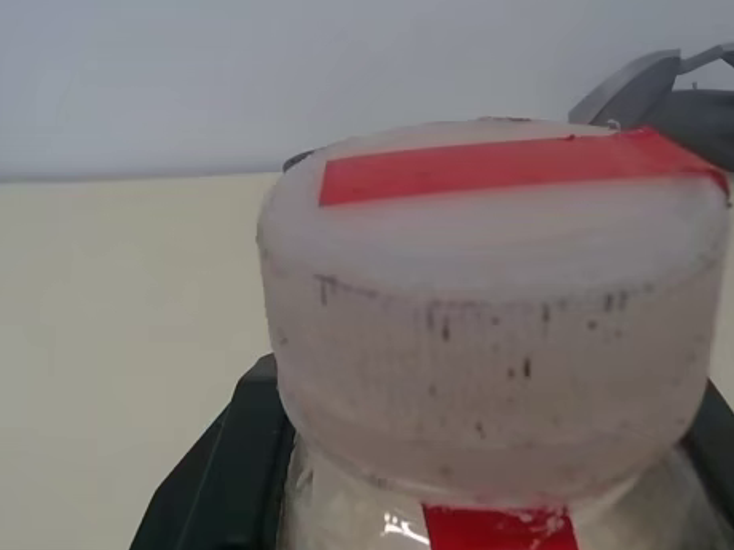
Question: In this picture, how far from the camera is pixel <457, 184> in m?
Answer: 0.062

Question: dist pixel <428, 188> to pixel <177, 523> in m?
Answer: 0.041

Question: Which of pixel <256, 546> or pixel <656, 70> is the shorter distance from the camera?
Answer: pixel <256, 546>

